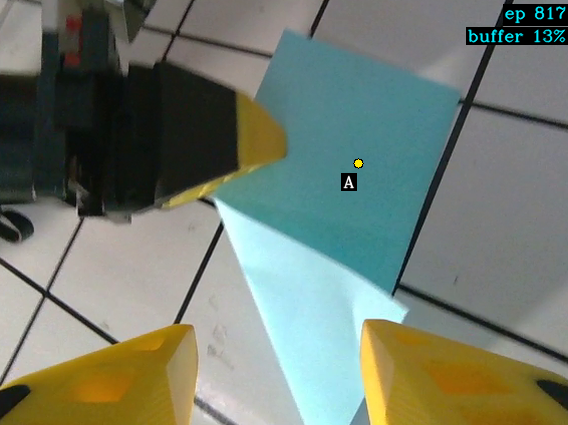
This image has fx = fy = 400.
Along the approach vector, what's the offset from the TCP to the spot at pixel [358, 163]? 13.2 centimetres forward.
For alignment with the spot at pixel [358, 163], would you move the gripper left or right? For the spot at pixel [358, 163], it's right.
